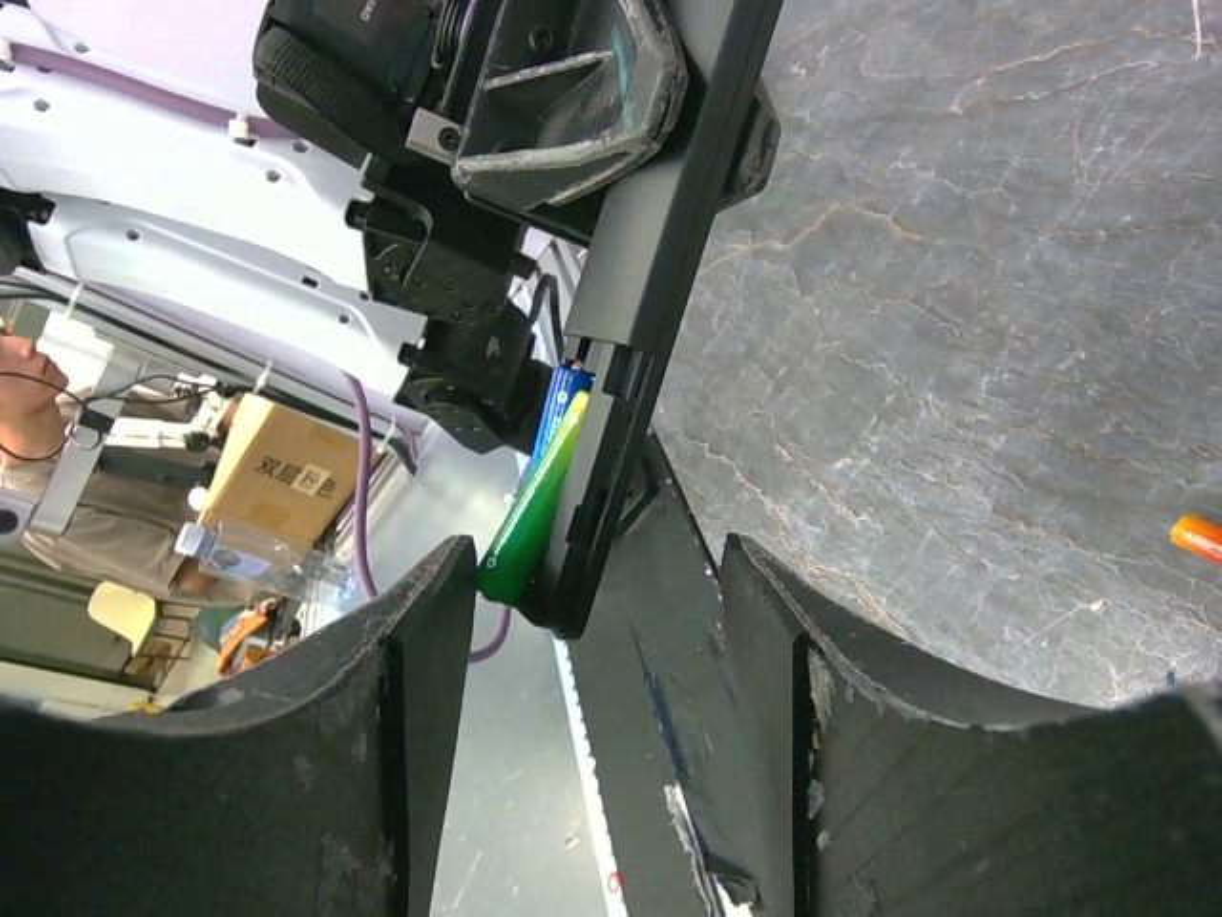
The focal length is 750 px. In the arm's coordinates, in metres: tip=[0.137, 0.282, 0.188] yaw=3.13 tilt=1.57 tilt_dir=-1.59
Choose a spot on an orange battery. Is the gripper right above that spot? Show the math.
Orange battery: at (1194, 533)
Spot straight below the gripper: (596, 551)
Error right in the picture ≈ 0.072 m
Error up in the picture ≈ 0.037 m
Picture right, in the arm's axes = (cos(yaw), sin(yaw)) = (cos(3.13), sin(3.13)) = (-1.000, 0.012)
Picture up, in the arm's axes = (-sin(yaw), cos(yaw)) = (-0.012, -1.000)
Move = error right × picture right + error up × picture up = 0.072 × (-1.000, 0.012) + 0.037 × (-0.012, -1.000) = (-0.072, -0.036) m
Goal = tip + move = (0.137, 0.282) + (-0.072, -0.036) = (0.065, 0.246) m
Length of the move = √((-0.072)² + (-0.036)²) = 0.080 m
Lined up (within 0.02 m)? 0.080 ≥ 0.02, so no
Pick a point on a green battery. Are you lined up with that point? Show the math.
Green battery: at (510, 562)
Spot straight below the gripper: (596, 551)
Error right in the picture ≈ -0.005 m
Error up in the picture ≈ -0.007 m
Picture right, in the arm's axes = (cos(yaw), sin(yaw)) = (cos(3.13), sin(3.13)) = (-1.000, 0.012)
Picture up, in the arm's axes = (-sin(yaw), cos(yaw)) = (-0.012, -1.000)
Move = error right × picture right + error up × picture up = -0.005 × (-1.000, 0.012) + (-0.007) × (-0.012, -1.000) = (0.005, 0.007) m
Goal = tip + move = (0.137, 0.282) + (0.005, 0.007) = (0.142, 0.289) m
Length of the move = √(0.005² + 0.007²) = 0.009 m
Lined up (within 0.02 m)? 0.009 < 0.02, so yes
